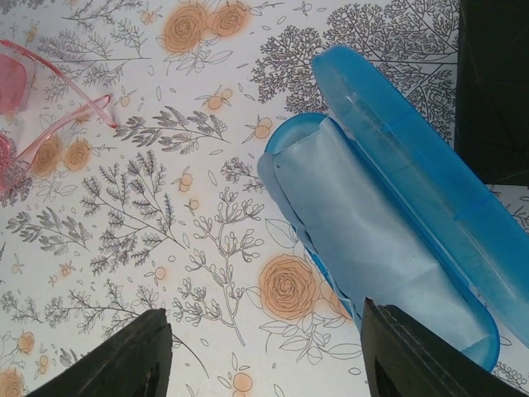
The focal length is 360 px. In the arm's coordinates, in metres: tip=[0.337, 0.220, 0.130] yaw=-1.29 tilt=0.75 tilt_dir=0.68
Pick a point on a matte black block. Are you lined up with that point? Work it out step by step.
Matte black block: at (528, 144)
Going straight down, the gripper lands at: (343, 307)
Offset right in the image ≈ 0.088 m
Offset up in the image ≈ 0.069 m
Image right, in the arm's axes = (cos(yaw), sin(yaw)) = (cos(-1.29), sin(-1.29)) = (0.277, -0.961)
Image up, in the arm's axes = (-sin(yaw), cos(yaw)) = (0.961, 0.277)
Move = offset right × image right + offset up × image up = 0.088 × (0.277, -0.961) + 0.069 × (0.961, 0.277) = (0.091, -0.065) m
Goal = tip + move = (0.337, 0.220) + (0.091, -0.065) = (0.428, 0.155) m
Length of the move = √(0.091² + (-0.065)²) = 0.112 m
Lined up (within 0.02 m)? 0.112 ≥ 0.02, so no
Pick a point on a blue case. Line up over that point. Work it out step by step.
Blue case: at (392, 211)
Going straight down, the gripper lands at: (343, 307)
Offset right in the image ≈ 0.028 m
Offset up in the image ≈ 0.051 m
Image right, in the arm's axes = (cos(yaw), sin(yaw)) = (cos(-1.29), sin(-1.29)) = (0.277, -0.961)
Image up, in the arm's axes = (-sin(yaw), cos(yaw)) = (0.961, 0.277)
Move = offset right × image right + offset up × image up = 0.028 × (0.277, -0.961) + 0.051 × (0.961, 0.277) = (0.057, -0.013) m
Goal = tip + move = (0.337, 0.220) + (0.057, -0.013) = (0.394, 0.207) m
Length of the move = √(0.057² + (-0.013)²) = 0.058 m
Lined up before moving (within 0.02 m)? 0.058 ≥ 0.02, so no
